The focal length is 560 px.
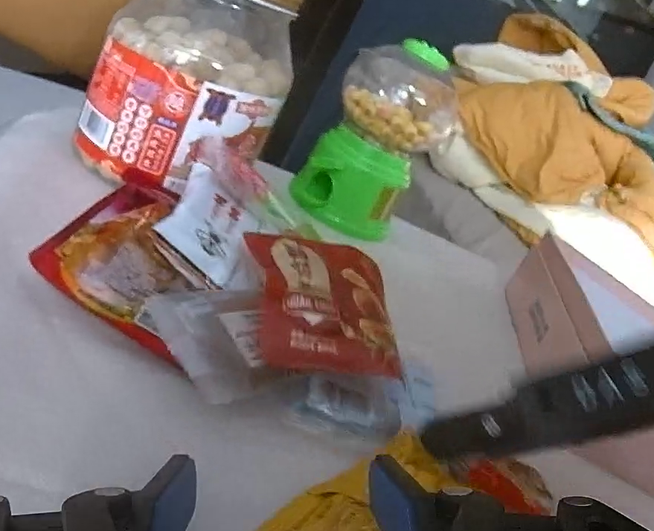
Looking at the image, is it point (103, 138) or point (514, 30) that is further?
point (514, 30)

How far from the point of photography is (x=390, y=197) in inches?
16.03

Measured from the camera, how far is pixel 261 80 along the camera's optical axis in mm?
307

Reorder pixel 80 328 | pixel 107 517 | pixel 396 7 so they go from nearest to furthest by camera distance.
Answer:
pixel 107 517 < pixel 80 328 < pixel 396 7

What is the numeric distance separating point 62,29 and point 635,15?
1.835 m

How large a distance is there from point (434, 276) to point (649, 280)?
70.5 cm

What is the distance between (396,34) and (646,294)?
0.993 meters

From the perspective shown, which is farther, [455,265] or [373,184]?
[455,265]

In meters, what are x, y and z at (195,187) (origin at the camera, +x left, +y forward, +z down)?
(0.062, 0.262, -0.038)

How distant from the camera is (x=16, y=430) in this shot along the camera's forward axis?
148 millimetres

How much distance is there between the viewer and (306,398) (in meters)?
0.225

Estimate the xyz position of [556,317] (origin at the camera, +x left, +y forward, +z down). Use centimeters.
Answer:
(-15.8, 36.1, 3.2)

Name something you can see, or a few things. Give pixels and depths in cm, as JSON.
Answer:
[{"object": "white sachet", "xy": [205, 219], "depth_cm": 24.3}, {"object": "green candy dispenser", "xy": [369, 152], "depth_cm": 39.3}, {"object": "red packet", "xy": [324, 309], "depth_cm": 22.3}]

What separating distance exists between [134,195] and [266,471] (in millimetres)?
151

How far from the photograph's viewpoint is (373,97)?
37.6 cm

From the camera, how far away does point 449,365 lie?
1.036ft

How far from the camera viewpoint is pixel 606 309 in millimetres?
462

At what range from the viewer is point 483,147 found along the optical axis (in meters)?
1.078
